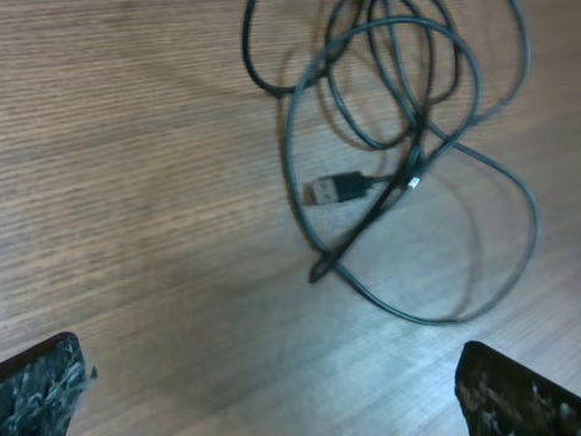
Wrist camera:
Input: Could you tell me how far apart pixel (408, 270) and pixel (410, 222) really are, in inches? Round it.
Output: approx. 1 inch
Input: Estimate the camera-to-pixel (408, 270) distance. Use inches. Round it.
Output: approx. 10 inches
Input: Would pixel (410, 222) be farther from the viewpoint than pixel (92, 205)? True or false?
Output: true
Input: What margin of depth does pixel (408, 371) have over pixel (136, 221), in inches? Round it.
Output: approx. 3 inches
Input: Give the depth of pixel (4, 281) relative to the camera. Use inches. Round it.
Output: approx. 6 inches
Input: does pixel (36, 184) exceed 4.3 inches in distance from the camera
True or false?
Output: true
